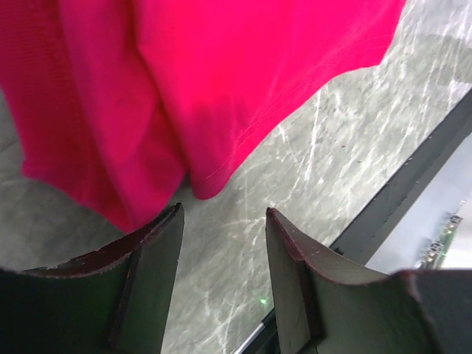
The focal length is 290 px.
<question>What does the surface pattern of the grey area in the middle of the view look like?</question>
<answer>It is mottled, with lighter and darker grey patches like stone or concrete.</answer>
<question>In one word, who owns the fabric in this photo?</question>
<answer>Unknown</answer>
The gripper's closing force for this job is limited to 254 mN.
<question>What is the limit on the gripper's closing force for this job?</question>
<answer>The closing force is limited to 254 mN.</answer>
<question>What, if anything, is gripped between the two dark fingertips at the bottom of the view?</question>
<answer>Nothing is gripped between the fingertips, which are open with a gap between them.</answer>
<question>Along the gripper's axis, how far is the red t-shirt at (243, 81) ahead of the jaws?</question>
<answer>3.0cm</answer>
